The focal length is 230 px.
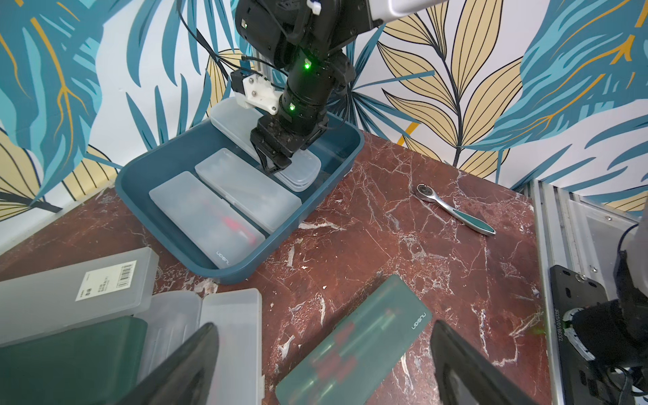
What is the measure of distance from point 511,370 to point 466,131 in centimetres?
42.8

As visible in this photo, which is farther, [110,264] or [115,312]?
[110,264]

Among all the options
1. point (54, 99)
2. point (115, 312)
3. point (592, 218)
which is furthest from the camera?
point (592, 218)

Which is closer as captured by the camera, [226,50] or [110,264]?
[110,264]

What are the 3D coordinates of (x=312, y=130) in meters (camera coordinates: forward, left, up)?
(0.325, 0.016, 0.095)

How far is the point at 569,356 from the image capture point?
29.4 cm

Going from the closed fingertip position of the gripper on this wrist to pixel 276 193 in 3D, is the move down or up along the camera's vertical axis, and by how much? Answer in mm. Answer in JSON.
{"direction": "up", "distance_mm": 63}

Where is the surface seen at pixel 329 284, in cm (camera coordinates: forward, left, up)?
(33.1, -0.8, -11.3)

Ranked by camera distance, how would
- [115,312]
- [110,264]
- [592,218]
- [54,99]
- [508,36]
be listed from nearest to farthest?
[115,312], [110,264], [54,99], [508,36], [592,218]

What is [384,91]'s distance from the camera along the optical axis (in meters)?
0.547

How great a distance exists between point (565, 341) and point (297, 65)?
0.480 m

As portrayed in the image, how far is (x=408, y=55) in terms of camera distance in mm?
477

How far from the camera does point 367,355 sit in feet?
0.864

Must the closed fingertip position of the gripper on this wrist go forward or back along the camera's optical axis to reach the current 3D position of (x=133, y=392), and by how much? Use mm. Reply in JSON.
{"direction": "back", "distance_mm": 34}

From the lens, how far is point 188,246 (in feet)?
1.041

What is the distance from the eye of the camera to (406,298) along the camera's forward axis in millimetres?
301

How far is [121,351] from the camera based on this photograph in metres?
0.227

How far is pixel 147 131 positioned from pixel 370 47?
499 millimetres

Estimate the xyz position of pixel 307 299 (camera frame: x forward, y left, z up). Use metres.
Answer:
(0.316, 0.023, -0.128)

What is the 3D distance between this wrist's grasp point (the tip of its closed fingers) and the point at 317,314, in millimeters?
231

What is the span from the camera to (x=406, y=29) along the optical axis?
1.479ft

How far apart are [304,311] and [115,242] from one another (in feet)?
0.979

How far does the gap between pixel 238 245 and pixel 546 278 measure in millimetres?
487

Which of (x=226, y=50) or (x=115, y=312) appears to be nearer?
(x=115, y=312)

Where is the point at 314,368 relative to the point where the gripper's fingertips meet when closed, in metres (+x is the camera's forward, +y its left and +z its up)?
(0.154, 0.011, -0.122)

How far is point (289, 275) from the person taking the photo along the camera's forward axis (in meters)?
0.334

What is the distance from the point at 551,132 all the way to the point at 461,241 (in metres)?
0.285
